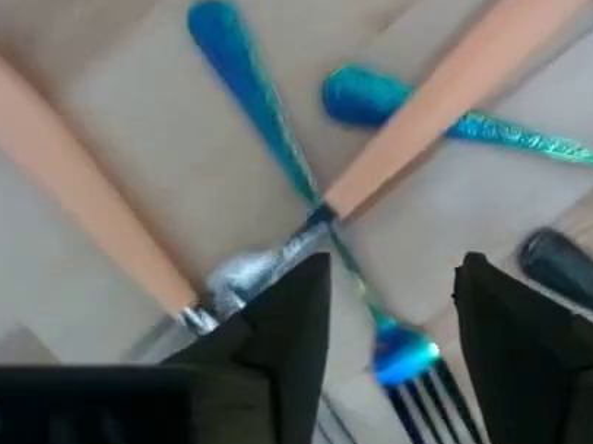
Q: If the jaws kept going straight ahead, would they pass within 0.045 metres of the slim blue patterned metal fork near (x=411, y=368)?
A: no
